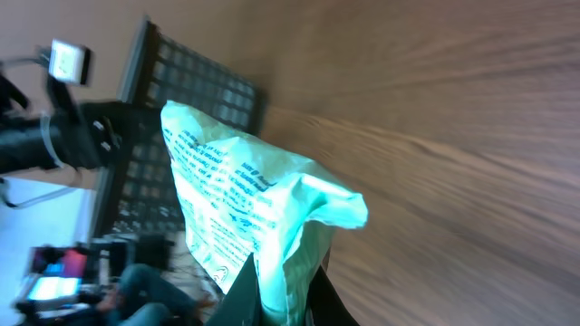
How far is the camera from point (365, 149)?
0.40 m

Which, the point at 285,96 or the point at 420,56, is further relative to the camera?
the point at 285,96

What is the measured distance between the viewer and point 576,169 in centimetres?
22.3

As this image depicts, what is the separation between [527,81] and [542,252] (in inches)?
5.77

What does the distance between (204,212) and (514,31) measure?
33.1 cm

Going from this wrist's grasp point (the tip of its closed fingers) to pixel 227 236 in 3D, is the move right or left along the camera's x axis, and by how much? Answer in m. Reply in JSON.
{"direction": "left", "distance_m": 0.021}

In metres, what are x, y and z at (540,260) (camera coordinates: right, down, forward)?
(0.199, 0.078, 0.228)

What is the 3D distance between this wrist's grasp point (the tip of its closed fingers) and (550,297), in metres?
0.24

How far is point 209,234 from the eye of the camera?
11.2 centimetres

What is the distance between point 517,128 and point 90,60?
1.418 ft

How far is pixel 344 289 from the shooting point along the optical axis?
14.91 inches

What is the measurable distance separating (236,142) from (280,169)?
21 millimetres

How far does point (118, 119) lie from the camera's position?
333 millimetres

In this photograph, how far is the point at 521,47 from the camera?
0.27m

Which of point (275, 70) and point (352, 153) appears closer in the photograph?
point (352, 153)

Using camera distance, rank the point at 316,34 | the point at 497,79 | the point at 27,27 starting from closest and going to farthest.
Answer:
the point at 497,79, the point at 316,34, the point at 27,27

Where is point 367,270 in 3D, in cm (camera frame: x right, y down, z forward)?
(9.8, 13.2, 35.6)

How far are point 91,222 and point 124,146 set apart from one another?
25.3 cm

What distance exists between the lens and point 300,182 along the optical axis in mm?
76

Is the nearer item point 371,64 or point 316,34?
point 371,64

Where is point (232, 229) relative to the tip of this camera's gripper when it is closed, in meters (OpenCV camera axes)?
(-0.018, -0.012, 0.004)

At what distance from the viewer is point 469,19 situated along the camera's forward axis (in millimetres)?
316

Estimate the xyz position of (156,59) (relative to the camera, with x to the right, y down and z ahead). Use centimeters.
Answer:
(-22.6, -17.7, 50.5)

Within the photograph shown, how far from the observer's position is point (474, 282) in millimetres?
262

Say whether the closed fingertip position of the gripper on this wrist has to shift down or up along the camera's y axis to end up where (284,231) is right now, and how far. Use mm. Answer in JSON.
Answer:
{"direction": "up", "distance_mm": 18}

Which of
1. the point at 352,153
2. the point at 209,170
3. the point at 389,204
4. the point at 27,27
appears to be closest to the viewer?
the point at 209,170

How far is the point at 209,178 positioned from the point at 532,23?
1.077 ft
